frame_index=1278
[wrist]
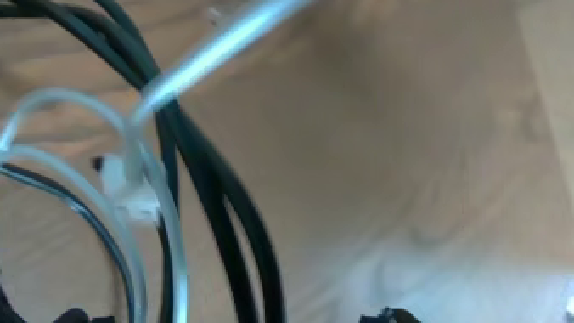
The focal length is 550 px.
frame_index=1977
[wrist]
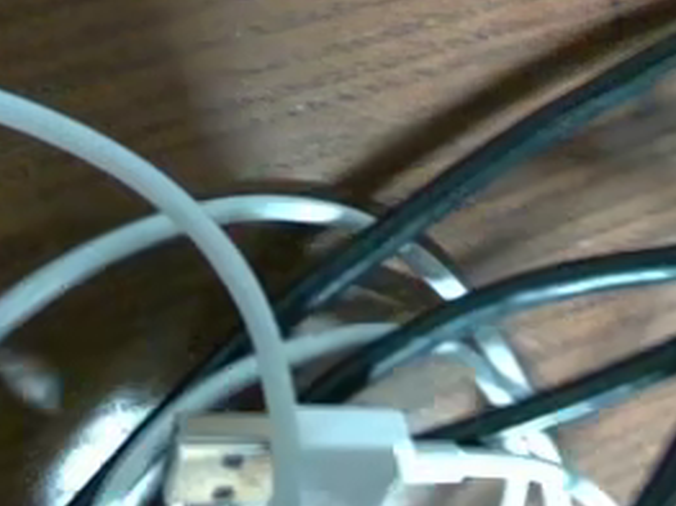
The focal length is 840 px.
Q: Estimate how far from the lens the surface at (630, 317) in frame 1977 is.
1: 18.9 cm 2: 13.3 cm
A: 2
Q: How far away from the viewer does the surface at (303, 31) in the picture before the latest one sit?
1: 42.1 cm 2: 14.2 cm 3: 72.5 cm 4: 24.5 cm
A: 1
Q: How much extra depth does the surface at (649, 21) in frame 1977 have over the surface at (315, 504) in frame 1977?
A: 2.5 cm
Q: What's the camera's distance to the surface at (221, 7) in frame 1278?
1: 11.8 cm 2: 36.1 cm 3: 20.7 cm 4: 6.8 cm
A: 2
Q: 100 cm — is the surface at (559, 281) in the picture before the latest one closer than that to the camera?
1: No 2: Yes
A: 2
